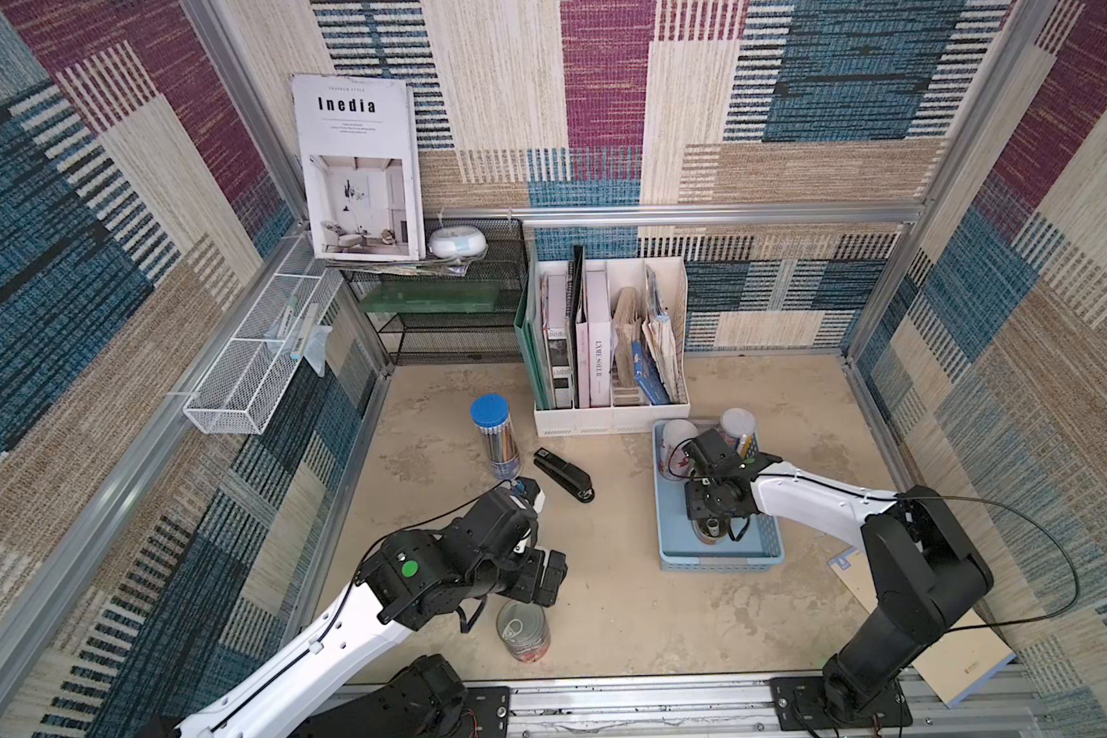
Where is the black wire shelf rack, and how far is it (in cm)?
(453, 311), 94.2 cm
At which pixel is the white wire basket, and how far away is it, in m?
(267, 350), 0.766 m
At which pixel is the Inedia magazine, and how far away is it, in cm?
(365, 198), 79.8 cm
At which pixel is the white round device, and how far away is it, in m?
(451, 241), 0.874 m
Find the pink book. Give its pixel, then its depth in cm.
(595, 372), 101.3 cm
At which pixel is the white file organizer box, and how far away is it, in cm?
(613, 337), 95.7 cm
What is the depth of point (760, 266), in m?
1.088
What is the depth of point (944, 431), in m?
0.955
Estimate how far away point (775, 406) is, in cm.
113.3
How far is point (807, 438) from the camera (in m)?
1.082
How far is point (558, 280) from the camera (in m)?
1.031
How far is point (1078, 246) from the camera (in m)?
0.673
